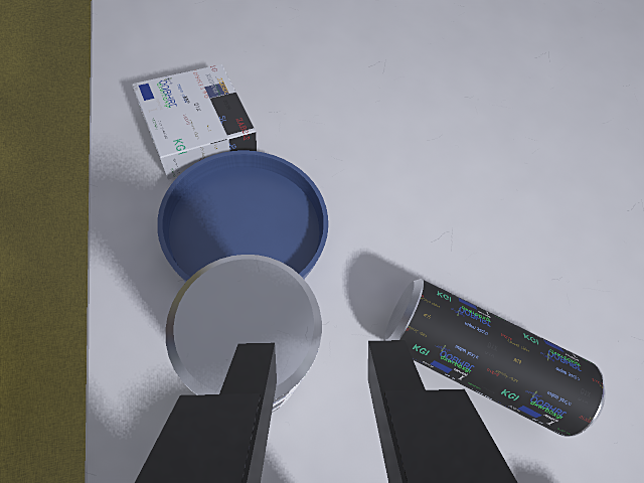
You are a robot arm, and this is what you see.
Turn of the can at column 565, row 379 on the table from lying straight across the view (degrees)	26
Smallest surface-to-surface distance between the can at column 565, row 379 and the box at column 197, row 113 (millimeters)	172
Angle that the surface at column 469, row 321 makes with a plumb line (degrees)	81
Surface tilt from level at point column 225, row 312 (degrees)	0
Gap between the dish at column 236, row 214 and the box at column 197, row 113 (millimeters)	4
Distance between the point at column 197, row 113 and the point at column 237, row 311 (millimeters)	217
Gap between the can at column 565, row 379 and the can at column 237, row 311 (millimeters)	59
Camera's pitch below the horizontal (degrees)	63
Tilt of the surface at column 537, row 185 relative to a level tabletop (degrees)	0
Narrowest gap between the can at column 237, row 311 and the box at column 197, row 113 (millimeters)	134
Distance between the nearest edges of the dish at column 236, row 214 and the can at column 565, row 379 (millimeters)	67
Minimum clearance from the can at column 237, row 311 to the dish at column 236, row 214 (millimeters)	9
